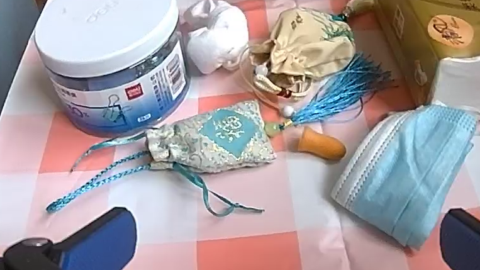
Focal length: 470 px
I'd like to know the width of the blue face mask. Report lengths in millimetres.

54

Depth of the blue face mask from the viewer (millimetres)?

244

